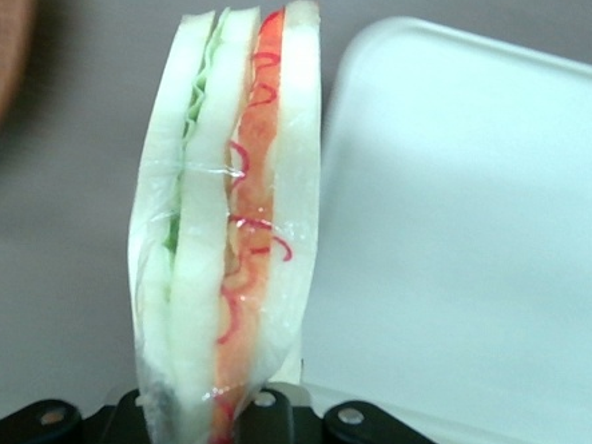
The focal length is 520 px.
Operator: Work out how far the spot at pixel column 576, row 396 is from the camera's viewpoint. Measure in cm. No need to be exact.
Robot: 37
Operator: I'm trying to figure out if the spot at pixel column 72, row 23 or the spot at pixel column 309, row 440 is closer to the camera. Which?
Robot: spot at pixel column 309, row 440
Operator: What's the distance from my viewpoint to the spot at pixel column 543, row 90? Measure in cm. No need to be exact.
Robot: 30
